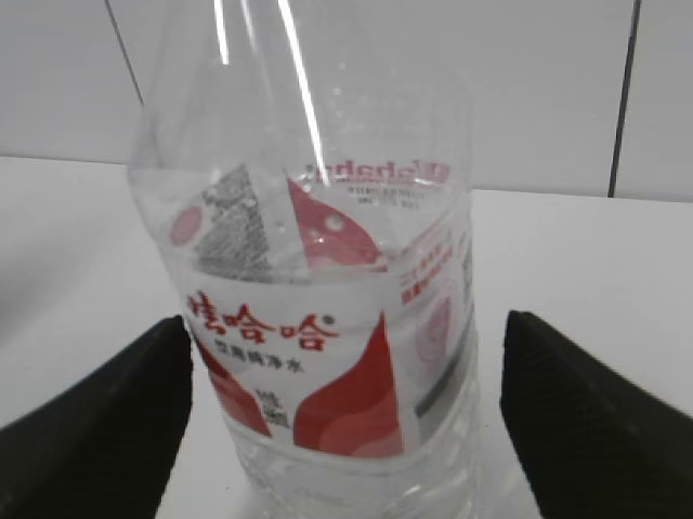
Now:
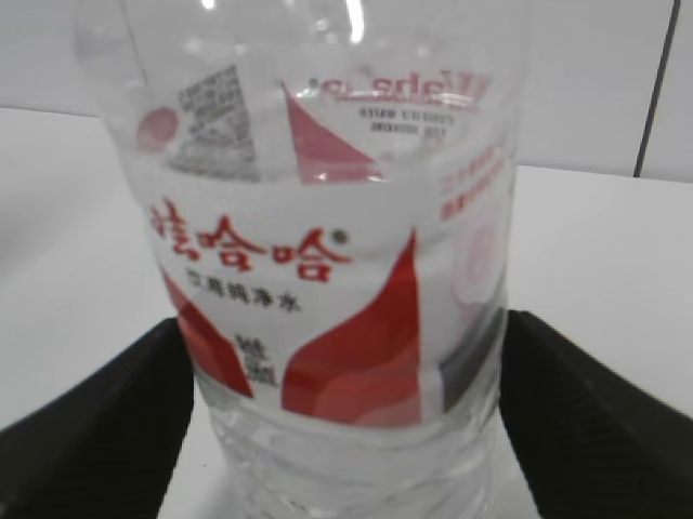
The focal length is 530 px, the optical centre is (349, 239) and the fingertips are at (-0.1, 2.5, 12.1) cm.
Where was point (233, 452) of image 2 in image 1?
[256, 479]
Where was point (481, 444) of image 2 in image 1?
[465, 461]
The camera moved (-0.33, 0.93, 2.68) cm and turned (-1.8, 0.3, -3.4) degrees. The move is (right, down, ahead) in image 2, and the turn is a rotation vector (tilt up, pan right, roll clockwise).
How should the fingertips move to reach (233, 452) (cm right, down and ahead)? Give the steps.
Match in image 1: (256, 479)
Lens distortion: small
Corrected for the turn = (256, 479) rotated by (1.8, -0.3, 3.4) degrees = (241, 454)
Parallax in x = 241 - 233 = 8 px, too small to triangulate
Depth: about 11.7 cm
Right of the camera = (x - centre x) * depth / focal length = (233 - 349) * 11.7 / 530 = -2.6 cm
Down from the camera = (y - centre y) * depth / focal length = (452 - 239) * 11.7 / 530 = 4.7 cm
From the fingertips = (right, down, depth) - fingertips = (-2.6, 4.7, 11.7) - (-0.1, 2.5, 12.1) = (-2.5, 2.2, -0.4) cm
Is that point where the fingertips would close? maybe
